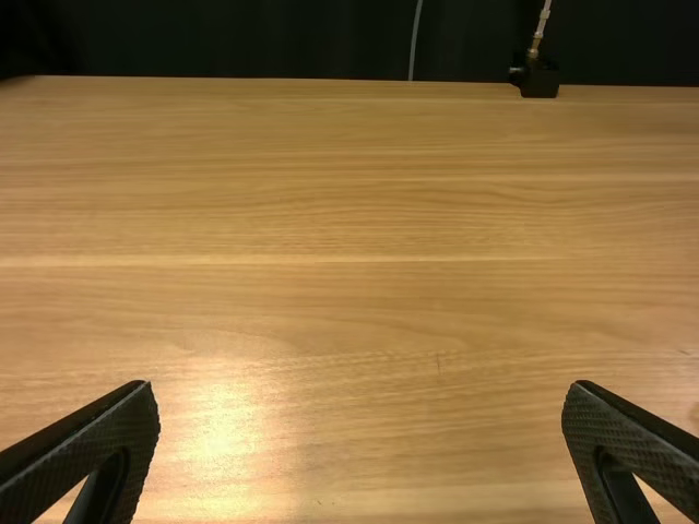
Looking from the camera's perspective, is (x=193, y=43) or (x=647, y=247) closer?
(x=647, y=247)

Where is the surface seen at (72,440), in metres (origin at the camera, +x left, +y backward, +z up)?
(0.042, -0.063, -0.027)

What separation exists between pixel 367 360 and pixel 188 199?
0.214 meters

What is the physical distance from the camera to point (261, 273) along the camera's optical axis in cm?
29.8

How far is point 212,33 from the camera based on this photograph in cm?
54.9

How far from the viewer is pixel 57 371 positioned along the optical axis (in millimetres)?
235

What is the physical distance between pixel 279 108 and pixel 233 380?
35.8 cm

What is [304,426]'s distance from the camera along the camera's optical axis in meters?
0.217

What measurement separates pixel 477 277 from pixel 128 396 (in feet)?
0.854

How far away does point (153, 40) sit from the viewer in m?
0.552

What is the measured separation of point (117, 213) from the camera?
1.120 ft

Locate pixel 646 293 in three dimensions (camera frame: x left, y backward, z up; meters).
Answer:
(-0.205, -0.296, -0.023)

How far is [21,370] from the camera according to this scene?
0.234 m

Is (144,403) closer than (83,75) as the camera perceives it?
Yes

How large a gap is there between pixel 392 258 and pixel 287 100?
0.297 metres

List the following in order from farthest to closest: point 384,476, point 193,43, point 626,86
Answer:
point 626,86, point 193,43, point 384,476

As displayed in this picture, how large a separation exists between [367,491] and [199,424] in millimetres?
90

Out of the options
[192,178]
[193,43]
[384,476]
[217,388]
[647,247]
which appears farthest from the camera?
[193,43]

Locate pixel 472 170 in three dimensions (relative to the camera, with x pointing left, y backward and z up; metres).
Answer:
(-0.114, -0.410, 0.085)

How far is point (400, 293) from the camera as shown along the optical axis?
0.288m

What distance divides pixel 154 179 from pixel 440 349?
290 millimetres

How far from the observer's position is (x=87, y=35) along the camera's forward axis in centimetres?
54.5

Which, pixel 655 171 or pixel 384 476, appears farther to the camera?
pixel 655 171
